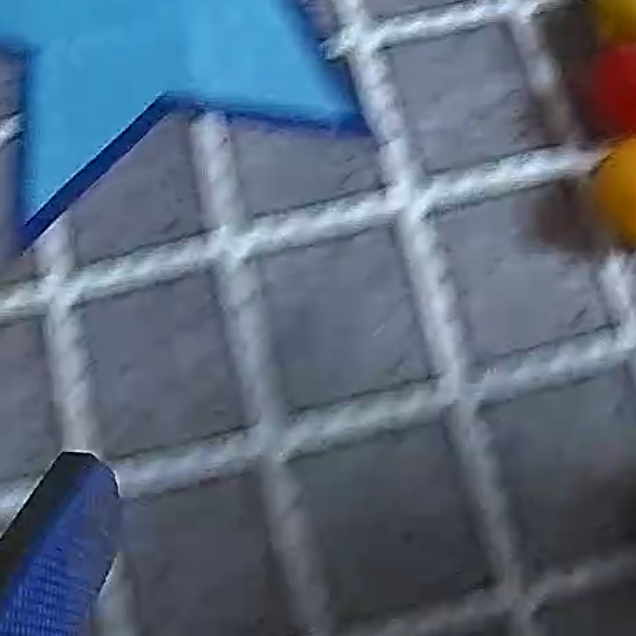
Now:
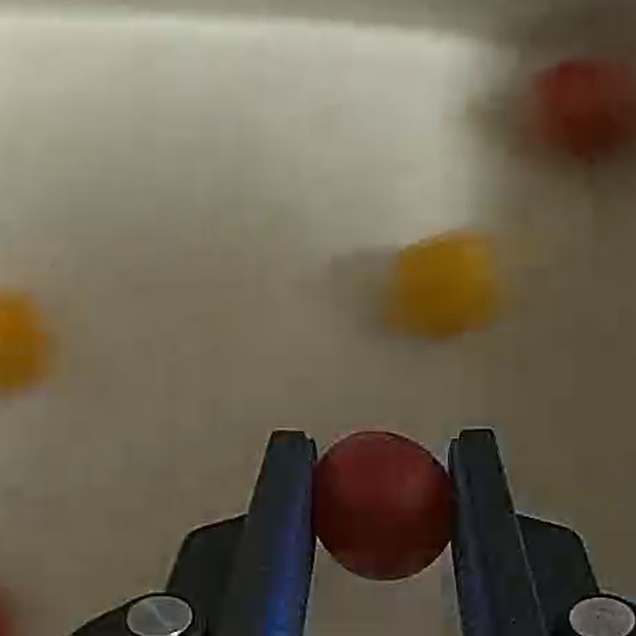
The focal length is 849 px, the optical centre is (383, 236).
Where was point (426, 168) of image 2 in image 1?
out of view
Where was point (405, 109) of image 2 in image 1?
out of view
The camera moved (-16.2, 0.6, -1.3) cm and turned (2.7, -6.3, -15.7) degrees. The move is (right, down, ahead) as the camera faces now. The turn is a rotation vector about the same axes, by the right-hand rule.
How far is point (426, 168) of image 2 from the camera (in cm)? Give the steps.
In image 1: out of view, so can't triangulate
Depth by eye ≈ 19.6 cm
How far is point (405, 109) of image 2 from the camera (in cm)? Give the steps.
In image 1: out of view, so can't triangulate
Depth by eye ≈ 20.3 cm
